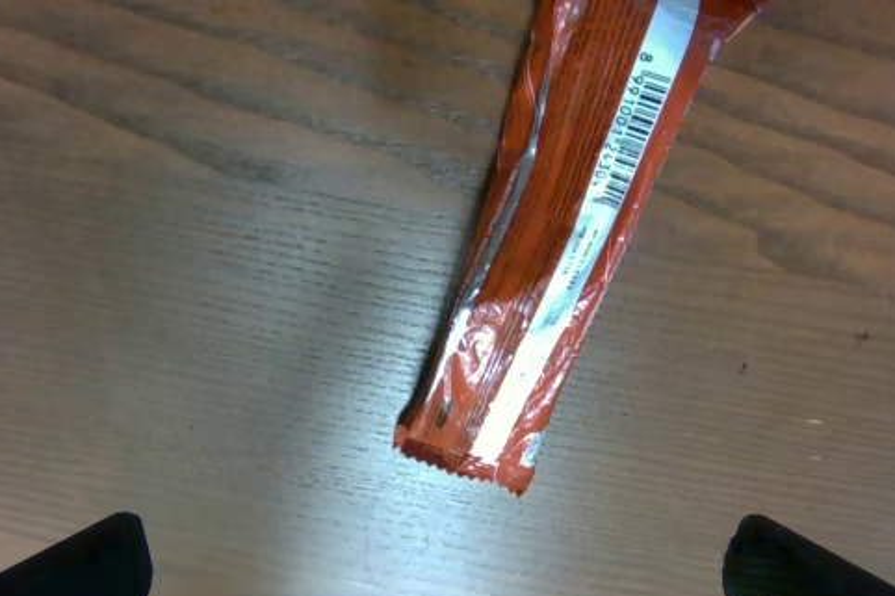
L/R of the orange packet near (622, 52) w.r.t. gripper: Right.
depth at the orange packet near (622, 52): 132 mm.
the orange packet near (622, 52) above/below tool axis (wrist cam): Up by 70 mm.
